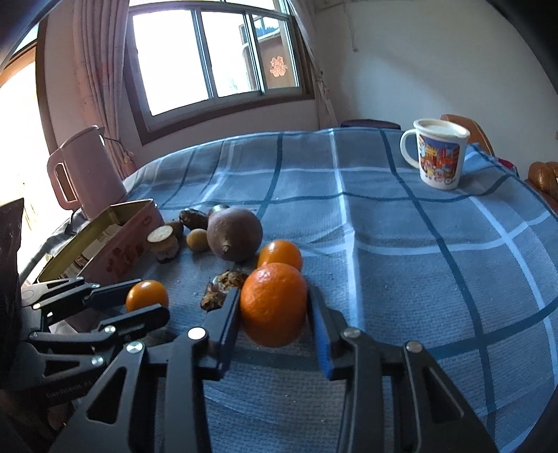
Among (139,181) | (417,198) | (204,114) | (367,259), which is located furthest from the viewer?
(204,114)

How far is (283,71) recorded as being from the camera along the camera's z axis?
1.730 metres

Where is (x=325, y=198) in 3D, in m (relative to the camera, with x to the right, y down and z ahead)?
(0.068, -0.051, 0.267)

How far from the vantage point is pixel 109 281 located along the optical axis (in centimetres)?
18.8

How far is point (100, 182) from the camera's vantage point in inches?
15.05

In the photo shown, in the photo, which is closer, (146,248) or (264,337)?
(264,337)

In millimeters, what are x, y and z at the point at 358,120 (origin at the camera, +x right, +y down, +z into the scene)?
(914, -1250, 1880)

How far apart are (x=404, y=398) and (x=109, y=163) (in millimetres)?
626

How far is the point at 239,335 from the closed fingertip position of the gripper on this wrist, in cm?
4.1

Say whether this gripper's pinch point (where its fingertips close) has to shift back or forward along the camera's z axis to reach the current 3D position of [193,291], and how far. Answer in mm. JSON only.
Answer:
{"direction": "forward", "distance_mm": 51}

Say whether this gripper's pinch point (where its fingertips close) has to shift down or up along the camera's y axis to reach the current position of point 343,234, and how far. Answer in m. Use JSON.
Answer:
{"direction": "up", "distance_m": 0.041}

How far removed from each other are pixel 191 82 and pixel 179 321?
162.3cm

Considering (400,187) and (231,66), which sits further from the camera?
(231,66)

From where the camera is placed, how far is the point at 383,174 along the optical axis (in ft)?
1.024

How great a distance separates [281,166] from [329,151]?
0.095 metres

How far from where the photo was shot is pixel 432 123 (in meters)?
0.242

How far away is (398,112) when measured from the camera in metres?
1.731

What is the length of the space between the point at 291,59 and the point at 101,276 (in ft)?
8.284

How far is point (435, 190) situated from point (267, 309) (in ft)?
1.029

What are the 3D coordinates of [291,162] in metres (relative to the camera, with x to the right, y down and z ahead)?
(0.035, -0.140, 0.376)

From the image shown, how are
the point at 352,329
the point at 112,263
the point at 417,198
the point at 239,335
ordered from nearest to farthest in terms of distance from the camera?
the point at 352,329
the point at 239,335
the point at 112,263
the point at 417,198

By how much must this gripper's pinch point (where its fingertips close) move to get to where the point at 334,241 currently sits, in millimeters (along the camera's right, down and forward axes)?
(57, -34, 67)

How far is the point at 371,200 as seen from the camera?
24.9cm

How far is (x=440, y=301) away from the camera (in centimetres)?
12.2

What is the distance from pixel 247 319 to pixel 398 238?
17.0 cm

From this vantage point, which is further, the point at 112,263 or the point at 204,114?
the point at 204,114

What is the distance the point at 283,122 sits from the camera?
5.946ft
